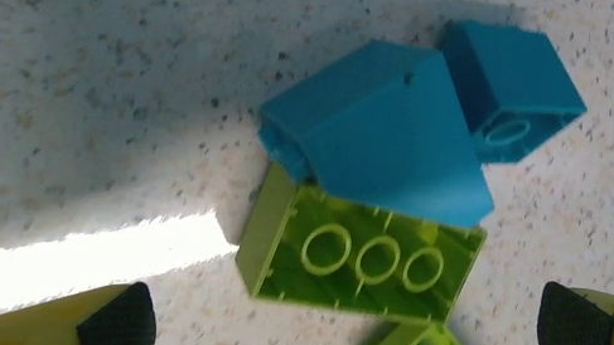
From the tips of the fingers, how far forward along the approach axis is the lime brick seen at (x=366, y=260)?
Roughly 0.04 m ahead of the tips.
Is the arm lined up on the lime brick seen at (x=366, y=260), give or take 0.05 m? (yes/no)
yes
